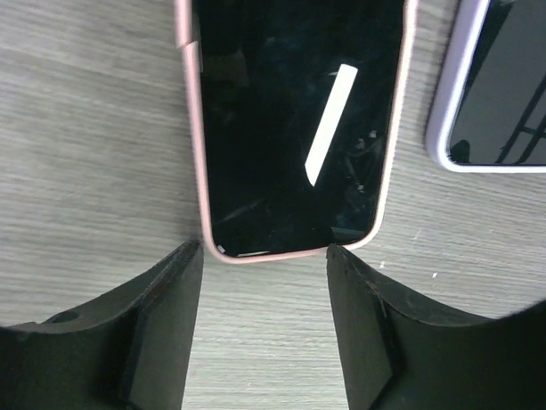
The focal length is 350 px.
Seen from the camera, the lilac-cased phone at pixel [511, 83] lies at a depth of 5.3 in.
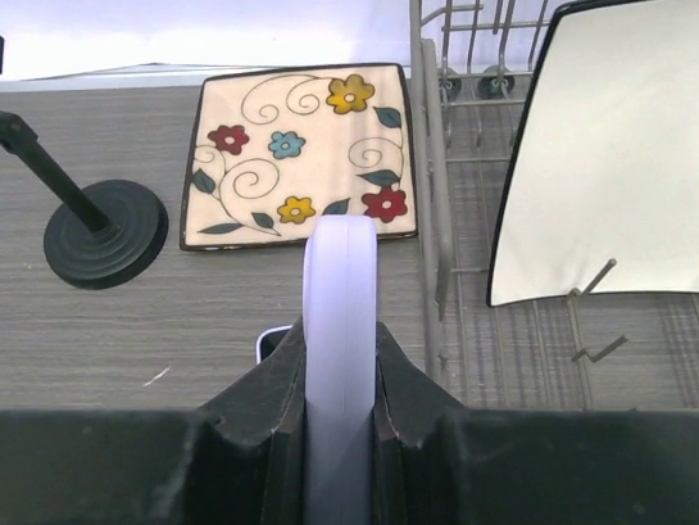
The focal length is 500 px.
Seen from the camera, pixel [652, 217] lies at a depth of 11.7 in.
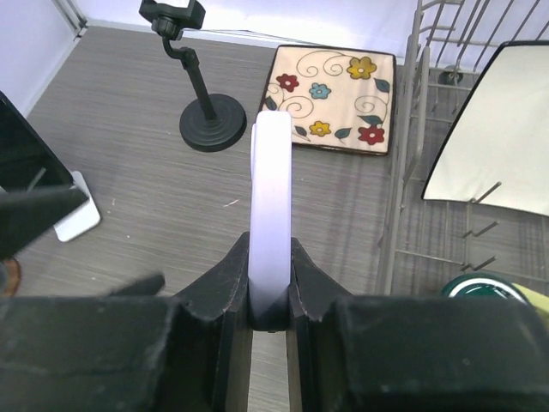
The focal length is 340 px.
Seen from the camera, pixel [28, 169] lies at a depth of 17.2 in.
